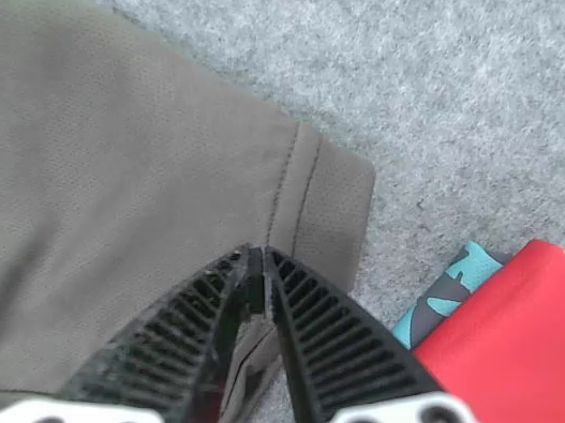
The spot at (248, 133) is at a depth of 152 mm.
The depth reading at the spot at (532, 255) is 155 mm.
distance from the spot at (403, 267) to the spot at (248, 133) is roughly 77 mm
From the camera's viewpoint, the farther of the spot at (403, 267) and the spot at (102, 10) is the spot at (403, 267).
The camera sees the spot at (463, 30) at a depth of 160 mm.
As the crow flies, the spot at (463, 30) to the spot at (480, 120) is 31 mm.
